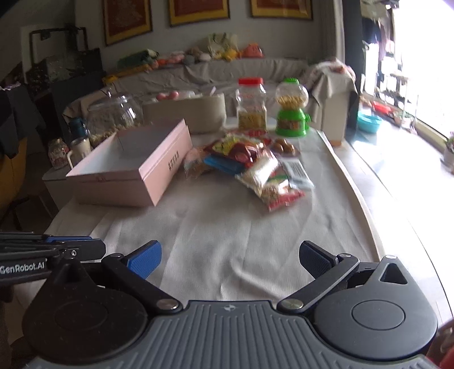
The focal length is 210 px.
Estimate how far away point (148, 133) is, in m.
0.475
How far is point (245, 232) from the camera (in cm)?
27.2
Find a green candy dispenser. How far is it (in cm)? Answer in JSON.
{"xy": [292, 109], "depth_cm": 49.1}
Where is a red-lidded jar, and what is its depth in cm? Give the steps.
Location: (251, 105)
Endpoints: (238, 105), (265, 105)
Size in the image = 265 - 238 = 27 px
Real size ~ 6.9 cm
Distance = focal length * real size / size in the image = 210 * 6.9 / 27 = 53.7 cm
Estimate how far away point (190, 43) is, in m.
1.881
